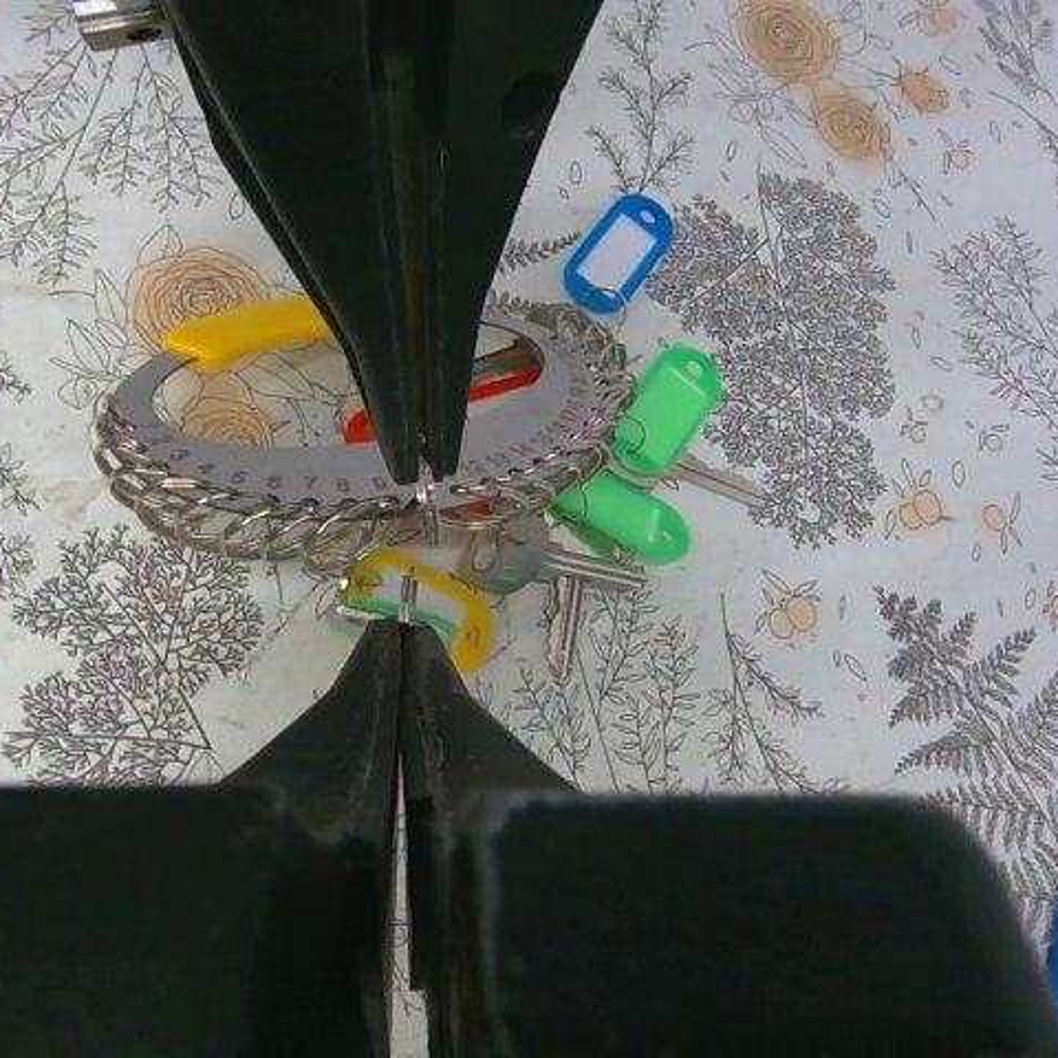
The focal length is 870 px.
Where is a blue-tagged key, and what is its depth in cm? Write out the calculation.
Pixel: (627, 243)
Edges: (592, 233), (646, 275)
Span in pixels = sqrt((646 - 592)^2 + (275 - 233)^2) = 68 px
Real span: about 2.1 cm
Distance from the camera = focal length * real span / span in pixels = 870 * 2.1 / 68 = 26.9 cm
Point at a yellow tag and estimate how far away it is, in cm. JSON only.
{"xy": [474, 638], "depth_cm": 22.2}
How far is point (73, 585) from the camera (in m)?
0.217
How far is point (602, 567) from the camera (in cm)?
24.2
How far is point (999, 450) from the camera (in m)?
0.278
